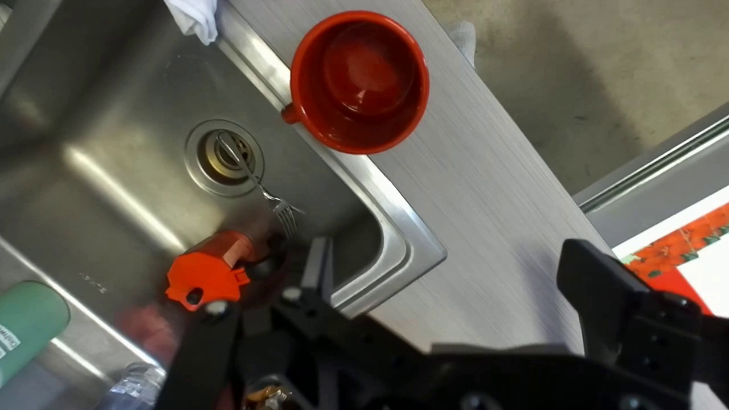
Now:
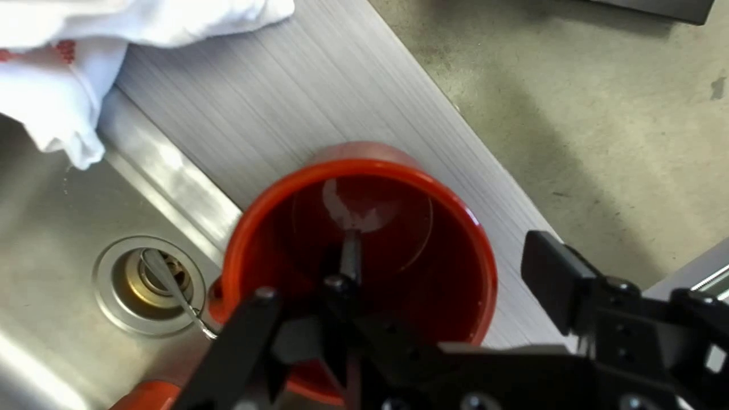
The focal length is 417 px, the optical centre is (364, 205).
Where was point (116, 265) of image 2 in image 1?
[199, 143]
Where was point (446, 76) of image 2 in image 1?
[478, 0]
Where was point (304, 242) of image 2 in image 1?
[333, 95]
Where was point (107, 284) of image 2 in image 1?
[194, 157]
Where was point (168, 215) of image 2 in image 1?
[252, 79]
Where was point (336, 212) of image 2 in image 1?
[353, 75]
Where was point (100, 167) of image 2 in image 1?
[189, 65]
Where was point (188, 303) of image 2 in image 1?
[251, 172]
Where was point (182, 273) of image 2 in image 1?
[246, 153]
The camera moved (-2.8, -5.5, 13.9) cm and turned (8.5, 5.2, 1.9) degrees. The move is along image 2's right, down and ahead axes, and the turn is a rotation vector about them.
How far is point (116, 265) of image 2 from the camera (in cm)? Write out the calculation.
Match in image 1: (199, 143)
Lens distortion: small
Without the rotation = (199, 143) rotated by (-8.5, -5.2, -1.9) degrees = (154, 210)
Shift in y = 210 - 265 = -55 px
Pixels from centre = 210 - 205 = 5 px
Depth = (focal length * move down - pixels from centre * move ahead) / shift = (417 * (-5.5) - 5 * 13.9) / (-55) = (-2293.5 - 69.5) / (-55) = -2363 / (-55) = 43.0 cm
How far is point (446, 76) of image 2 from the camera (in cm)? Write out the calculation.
Match in image 1: (478, 0)
Lens distortion: small
Without the rotation = (478, 0) rotated by (-8.5, -5.2, -1.9) degrees = (427, 72)
Shift in x = 427 - 446 = -19 px
Pixels from centre = 427 - 364 = 63 px
Depth = (focal length * move right - pixels from centre * move ahead) / shift = (417 * (-2.8) - 63 * 13.9) / (-19) = (-1167.6 - 875.7) / (-19) = -2043.3 / (-19) = 107.5 cm
